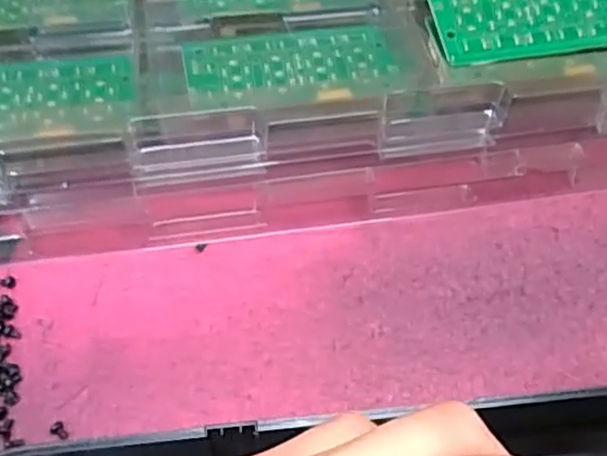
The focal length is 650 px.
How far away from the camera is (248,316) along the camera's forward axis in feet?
0.872

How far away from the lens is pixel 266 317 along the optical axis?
0.266 metres

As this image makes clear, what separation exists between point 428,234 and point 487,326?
0.163 feet

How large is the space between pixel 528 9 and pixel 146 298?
219 mm

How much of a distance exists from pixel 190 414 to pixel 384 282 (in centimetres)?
9.7

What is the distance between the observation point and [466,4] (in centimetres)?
30.3

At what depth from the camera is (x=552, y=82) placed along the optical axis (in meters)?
0.289

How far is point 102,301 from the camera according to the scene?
0.268 metres

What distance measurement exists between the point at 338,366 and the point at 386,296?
0.038 metres

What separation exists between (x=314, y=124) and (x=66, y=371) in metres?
0.137

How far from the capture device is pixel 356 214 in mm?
296

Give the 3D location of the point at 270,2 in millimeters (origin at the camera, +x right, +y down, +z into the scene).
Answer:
(-16, -110, 316)

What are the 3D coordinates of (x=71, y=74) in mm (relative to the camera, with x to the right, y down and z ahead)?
(-101, -67, 282)

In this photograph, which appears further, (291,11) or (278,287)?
(291,11)

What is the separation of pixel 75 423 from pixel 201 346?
0.176ft

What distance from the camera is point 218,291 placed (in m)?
0.271

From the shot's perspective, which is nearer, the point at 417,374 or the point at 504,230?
the point at 417,374

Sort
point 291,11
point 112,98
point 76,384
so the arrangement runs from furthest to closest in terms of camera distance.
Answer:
point 291,11
point 112,98
point 76,384

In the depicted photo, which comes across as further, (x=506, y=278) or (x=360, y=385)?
(x=506, y=278)

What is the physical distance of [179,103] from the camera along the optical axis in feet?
0.892

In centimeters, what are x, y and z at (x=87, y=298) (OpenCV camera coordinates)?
(-9.0, 2.9, 26.8)

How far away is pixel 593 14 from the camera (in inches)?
11.93

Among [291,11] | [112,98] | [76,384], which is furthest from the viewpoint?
[291,11]
